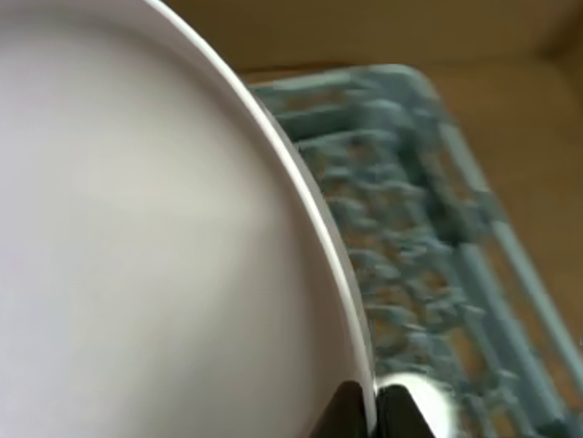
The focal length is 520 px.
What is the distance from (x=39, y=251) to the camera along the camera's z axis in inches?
6.04

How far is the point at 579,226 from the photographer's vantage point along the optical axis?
21.32 inches

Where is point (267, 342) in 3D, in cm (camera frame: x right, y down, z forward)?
(-0.5, 2.9, 12.5)

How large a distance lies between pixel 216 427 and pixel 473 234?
1.085ft

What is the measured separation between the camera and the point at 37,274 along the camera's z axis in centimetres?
15.5

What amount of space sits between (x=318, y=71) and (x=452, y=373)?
33.8 cm

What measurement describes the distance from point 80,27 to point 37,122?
0.029 meters

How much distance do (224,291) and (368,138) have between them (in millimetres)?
362

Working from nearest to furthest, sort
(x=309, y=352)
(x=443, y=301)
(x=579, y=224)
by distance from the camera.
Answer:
(x=309, y=352), (x=443, y=301), (x=579, y=224)

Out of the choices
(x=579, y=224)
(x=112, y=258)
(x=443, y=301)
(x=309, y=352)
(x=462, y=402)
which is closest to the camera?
(x=309, y=352)

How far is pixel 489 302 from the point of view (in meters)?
0.415

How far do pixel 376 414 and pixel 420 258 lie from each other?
38.4cm

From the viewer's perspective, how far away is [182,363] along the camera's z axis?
141 millimetres

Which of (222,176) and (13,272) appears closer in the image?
(222,176)

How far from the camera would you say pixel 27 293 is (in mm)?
157

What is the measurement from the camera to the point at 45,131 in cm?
14.5

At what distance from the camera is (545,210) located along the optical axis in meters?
0.542

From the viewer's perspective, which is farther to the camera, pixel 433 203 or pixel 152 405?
pixel 433 203

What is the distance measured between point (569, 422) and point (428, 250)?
179 millimetres

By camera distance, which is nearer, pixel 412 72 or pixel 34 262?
pixel 34 262

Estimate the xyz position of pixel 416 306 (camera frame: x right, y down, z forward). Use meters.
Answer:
(0.108, 0.075, 0.435)

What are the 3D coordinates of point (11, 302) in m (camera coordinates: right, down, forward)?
(-0.078, 0.024, 0.159)

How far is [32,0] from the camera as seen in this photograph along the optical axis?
0.130 metres
